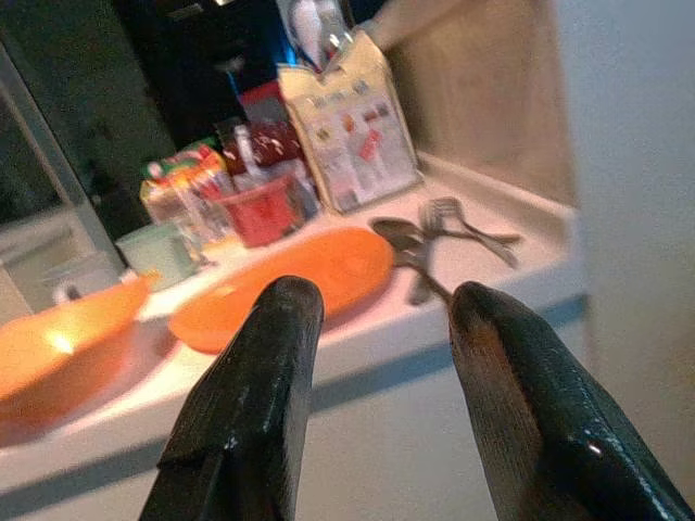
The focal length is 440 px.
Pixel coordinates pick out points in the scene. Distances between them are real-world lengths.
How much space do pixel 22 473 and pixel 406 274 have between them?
34.6cm

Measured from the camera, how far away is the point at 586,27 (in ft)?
0.887

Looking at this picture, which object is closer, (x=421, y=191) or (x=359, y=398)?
(x=359, y=398)

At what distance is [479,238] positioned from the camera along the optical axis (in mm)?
413

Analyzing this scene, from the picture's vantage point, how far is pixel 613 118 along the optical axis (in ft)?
0.959

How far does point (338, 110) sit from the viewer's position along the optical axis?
602 millimetres

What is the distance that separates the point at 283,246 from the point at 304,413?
545mm

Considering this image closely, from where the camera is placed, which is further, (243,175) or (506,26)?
(243,175)

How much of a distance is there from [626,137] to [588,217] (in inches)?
2.31

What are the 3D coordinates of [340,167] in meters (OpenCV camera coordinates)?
(-0.019, -0.133, 0.628)

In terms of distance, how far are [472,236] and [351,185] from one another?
0.262 m

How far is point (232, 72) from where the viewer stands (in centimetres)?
79.8

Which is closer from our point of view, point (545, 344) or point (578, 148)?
point (545, 344)

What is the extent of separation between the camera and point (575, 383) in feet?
0.205

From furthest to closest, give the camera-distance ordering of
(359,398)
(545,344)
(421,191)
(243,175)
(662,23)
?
(243,175)
(421,191)
(359,398)
(662,23)
(545,344)

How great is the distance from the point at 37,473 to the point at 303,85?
530 millimetres

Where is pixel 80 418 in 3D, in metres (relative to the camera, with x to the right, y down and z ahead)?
(-0.220, 0.127, 0.352)

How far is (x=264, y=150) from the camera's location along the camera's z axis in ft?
2.274

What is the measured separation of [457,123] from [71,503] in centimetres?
53.3

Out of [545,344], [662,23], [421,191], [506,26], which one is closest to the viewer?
[545,344]

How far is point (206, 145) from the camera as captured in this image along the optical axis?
0.771 meters

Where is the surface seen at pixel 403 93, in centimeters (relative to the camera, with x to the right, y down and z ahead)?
(7.8, -26.3, 69.2)

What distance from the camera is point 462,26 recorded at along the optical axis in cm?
39.9
